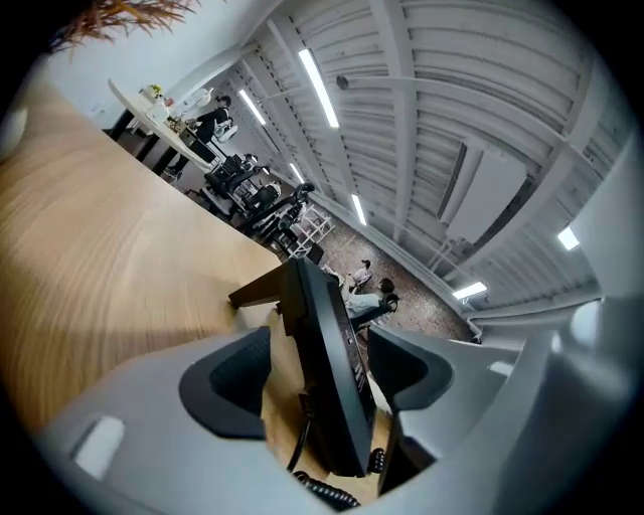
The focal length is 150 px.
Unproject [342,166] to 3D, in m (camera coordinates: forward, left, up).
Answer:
(3.357, -0.519, 2.184)

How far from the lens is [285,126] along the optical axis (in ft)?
10.635

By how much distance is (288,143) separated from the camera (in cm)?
465.8

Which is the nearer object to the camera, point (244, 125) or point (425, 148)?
point (425, 148)

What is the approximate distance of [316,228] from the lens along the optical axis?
16.405ft

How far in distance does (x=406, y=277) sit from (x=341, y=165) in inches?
137.11

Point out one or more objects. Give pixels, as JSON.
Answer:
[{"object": "handset", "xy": [328, 372]}]

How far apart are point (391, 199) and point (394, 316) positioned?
3.009 metres

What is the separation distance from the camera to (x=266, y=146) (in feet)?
15.906

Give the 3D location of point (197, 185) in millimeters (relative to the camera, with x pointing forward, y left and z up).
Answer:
(2423, 2528, 1442)

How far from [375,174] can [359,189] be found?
3.508ft

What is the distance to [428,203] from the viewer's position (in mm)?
2400

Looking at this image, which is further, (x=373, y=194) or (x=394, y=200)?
(x=373, y=194)

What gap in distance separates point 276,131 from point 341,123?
327.9 cm

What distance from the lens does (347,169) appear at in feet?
11.395

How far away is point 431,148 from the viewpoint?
5.035ft

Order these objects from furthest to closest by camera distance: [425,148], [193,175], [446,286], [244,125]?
[244,125]
[446,286]
[193,175]
[425,148]

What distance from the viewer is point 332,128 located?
2545mm
